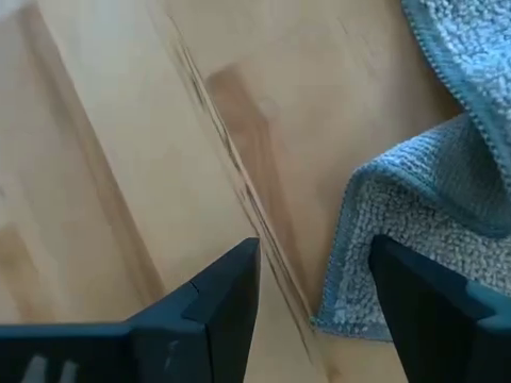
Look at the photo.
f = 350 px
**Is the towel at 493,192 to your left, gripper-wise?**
no

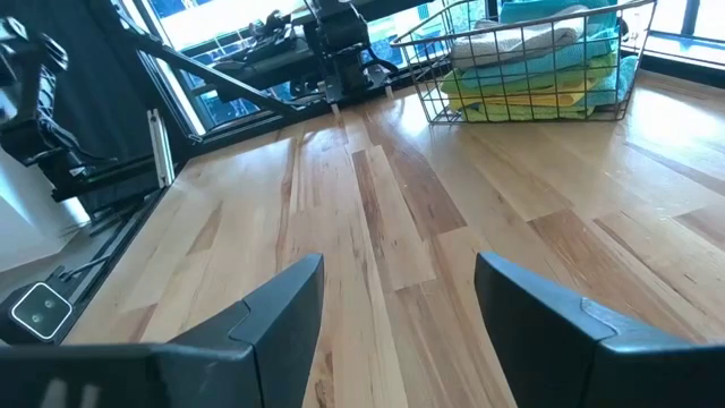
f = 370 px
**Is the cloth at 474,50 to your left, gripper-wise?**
no

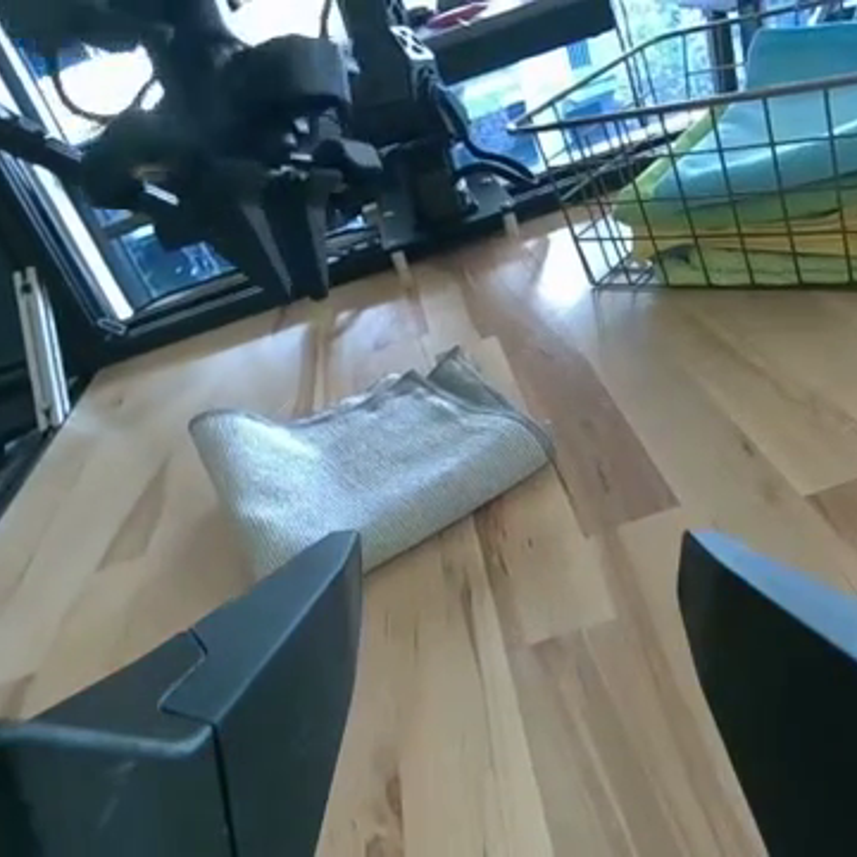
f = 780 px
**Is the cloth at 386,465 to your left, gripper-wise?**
yes

